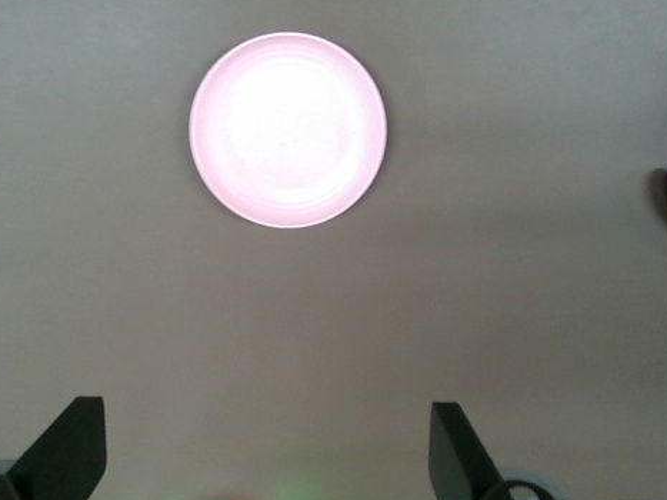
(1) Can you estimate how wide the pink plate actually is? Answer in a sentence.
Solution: It measures about 7.9 in.
